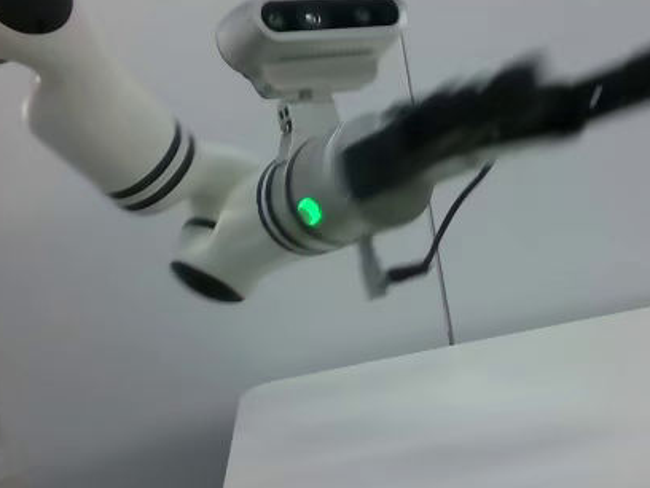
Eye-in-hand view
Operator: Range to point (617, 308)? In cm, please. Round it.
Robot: It's roughly 86 cm from the lens.
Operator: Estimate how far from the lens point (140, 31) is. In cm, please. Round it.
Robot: Depth: 80 cm.
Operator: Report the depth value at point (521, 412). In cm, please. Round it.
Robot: Estimated at 66 cm.
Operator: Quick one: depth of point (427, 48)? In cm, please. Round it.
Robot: That's 81 cm.
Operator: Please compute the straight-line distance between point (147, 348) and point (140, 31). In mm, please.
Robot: That's roughly 268 mm.
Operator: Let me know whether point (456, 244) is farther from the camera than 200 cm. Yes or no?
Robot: No.
